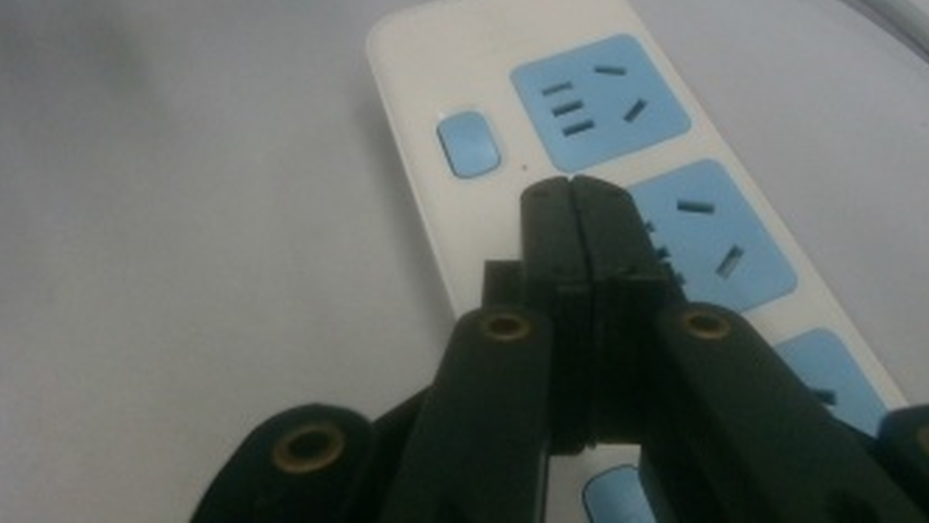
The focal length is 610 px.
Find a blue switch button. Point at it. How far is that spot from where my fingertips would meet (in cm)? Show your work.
Where the fingertips would meet: pixel (564, 222), depth: about 11.2 cm
Blue switch button: pixel (465, 135), depth: about 14.2 cm
Ahead = object depth - fingertip depth = 14.2 - 11.2 = 3.0 cm
Right of the fingertips: about -2.1 cm
Down from the fingertips: about -1.9 cm
Total distance = sqrt(ahead^2 + right^2 + down^2) = sqrt(3.0^2 + (-2.1)^2 + (-1.9)^2) = 4.1 cm
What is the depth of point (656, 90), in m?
0.15
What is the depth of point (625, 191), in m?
0.10
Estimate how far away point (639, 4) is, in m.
0.20
